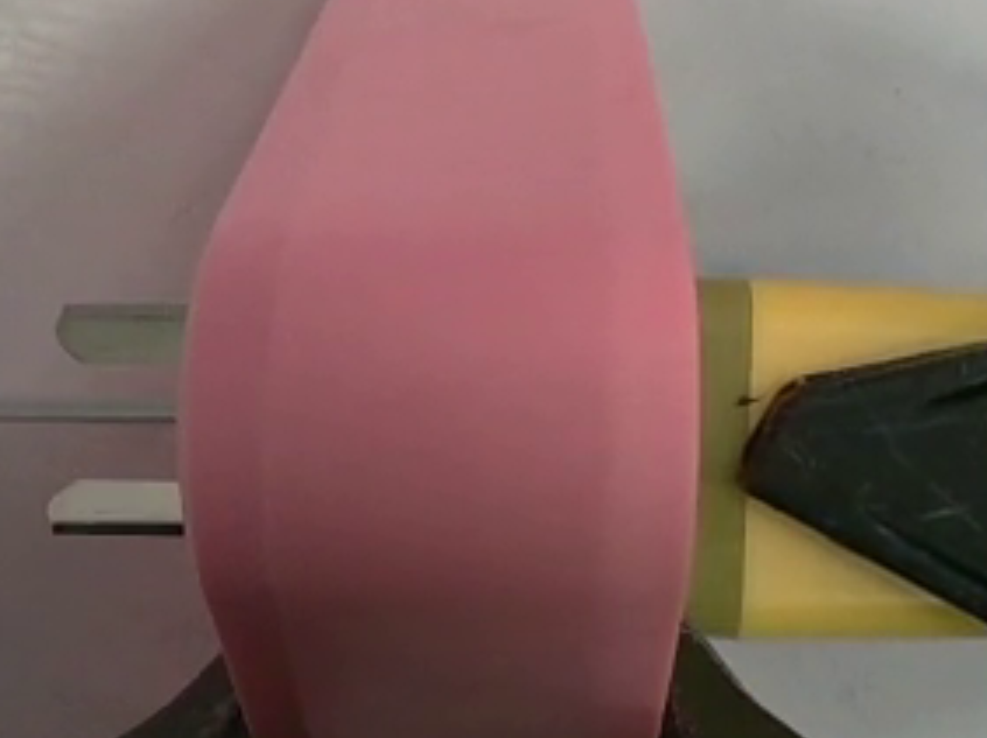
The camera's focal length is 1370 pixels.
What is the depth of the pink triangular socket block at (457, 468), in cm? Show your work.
Physical size ≈ 2.9 cm
Opposite edges: (183, 468), (694, 468)
Apparent size = 694 - 183 = 511 px
Distance = focal length * physical size / apparent size = 1370 * 2.9 / 511 = 7.8 cm
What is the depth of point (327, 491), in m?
0.077
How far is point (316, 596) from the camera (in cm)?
8.0
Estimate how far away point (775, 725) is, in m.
0.104
